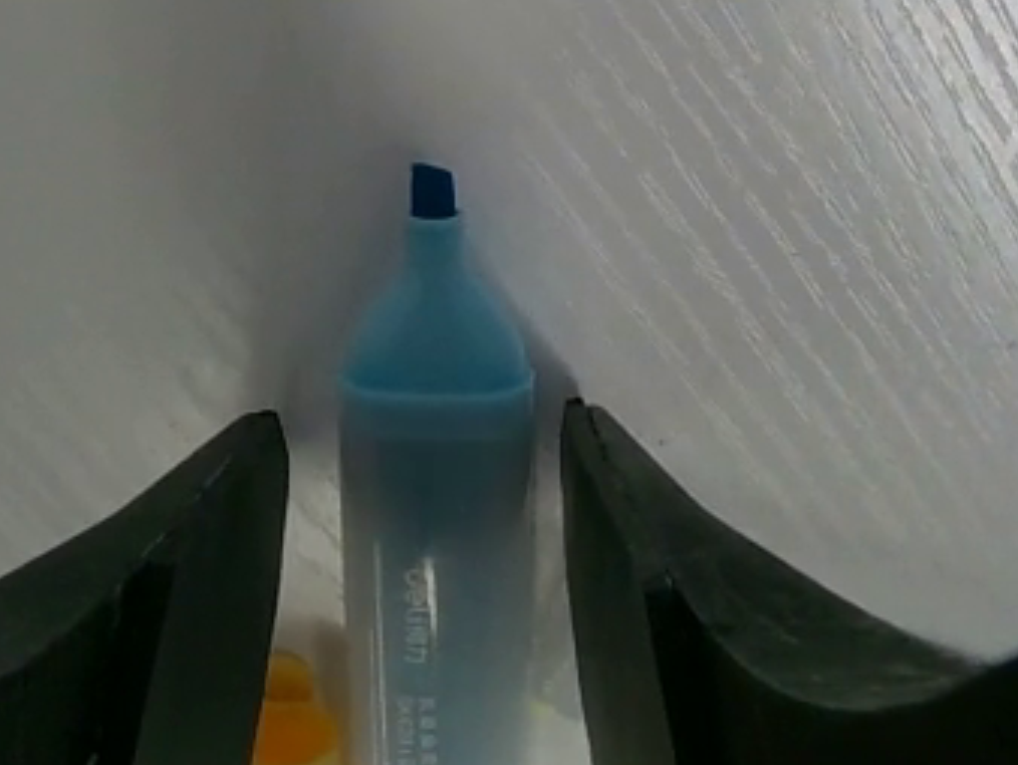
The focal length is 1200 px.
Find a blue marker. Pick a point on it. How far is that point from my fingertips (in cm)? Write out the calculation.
Where the fingertips would meet: pixel (421, 431), depth ≈ 14.9 cm
Blue marker: pixel (441, 420), depth ≈ 14.2 cm
Ahead = object depth − fingertip depth = 14.2 − 14.9 = -0.7 cm
Right of the fingertips ≈ 0.3 cm
Down from the fingertips ≈ -0.2 cm
Distance = √(ahead² + right² + down²) = √((-0.7)² + 0.3² + (-0.2)²) = 0.8 cm
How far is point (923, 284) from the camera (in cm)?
14.5
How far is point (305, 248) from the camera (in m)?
0.146
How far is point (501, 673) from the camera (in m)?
0.155
